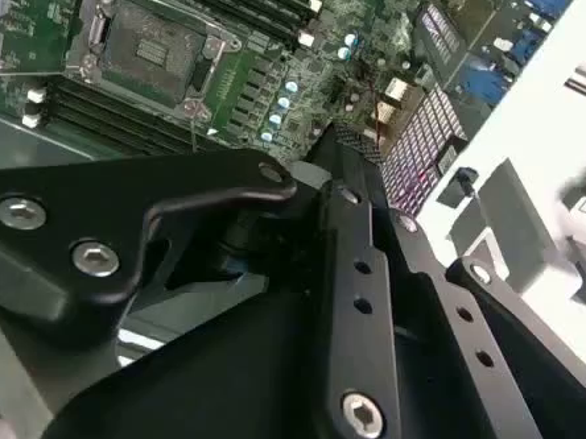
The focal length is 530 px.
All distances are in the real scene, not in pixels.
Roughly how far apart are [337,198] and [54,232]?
0.203 ft

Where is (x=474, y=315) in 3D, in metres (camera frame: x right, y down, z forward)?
(0.034, 0.018, 0.099)

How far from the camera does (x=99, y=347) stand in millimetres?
75

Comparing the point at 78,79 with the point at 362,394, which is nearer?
the point at 362,394

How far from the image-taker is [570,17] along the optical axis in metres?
0.168

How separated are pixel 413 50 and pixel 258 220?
254 mm

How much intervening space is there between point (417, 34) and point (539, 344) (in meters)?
0.257

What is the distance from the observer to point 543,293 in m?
0.272

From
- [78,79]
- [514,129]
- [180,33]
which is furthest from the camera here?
[78,79]

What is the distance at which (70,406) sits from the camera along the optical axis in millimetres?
61

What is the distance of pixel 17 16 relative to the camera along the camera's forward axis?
0.332 metres

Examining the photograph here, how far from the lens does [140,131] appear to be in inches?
14.68

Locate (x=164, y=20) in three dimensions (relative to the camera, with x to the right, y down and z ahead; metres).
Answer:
(-0.081, -0.126, 0.325)

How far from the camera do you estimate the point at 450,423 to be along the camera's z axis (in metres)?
0.079

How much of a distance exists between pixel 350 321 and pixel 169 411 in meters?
0.030

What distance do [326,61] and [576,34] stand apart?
186 mm

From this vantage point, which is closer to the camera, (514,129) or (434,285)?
(434,285)

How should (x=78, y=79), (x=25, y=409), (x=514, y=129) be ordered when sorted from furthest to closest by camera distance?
(x=78, y=79)
(x=514, y=129)
(x=25, y=409)

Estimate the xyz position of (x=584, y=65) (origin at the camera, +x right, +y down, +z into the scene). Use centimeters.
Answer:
(19.5, -10.3, 33.6)

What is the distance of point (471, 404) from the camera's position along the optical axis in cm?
7.7

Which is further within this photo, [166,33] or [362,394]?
[166,33]

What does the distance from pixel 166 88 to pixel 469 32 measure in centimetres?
20.7

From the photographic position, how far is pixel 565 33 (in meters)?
0.172
